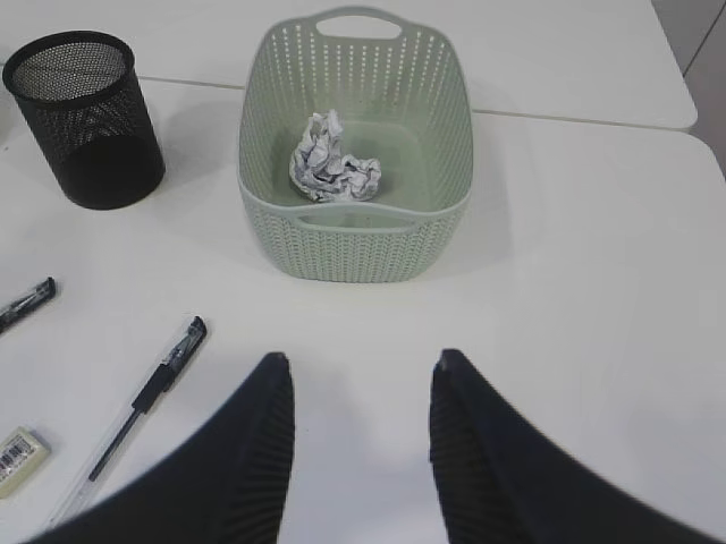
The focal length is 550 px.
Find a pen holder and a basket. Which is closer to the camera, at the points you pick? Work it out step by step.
Pen holder: pixel (72, 82), depth ~ 42.6 cm
Basket: pixel (397, 90), depth ~ 48.8 cm
Compare the depths: 42.6 < 48.8
Closer to the camera: pen holder
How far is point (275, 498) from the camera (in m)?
0.097
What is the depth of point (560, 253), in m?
0.427
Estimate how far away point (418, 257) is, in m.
0.368
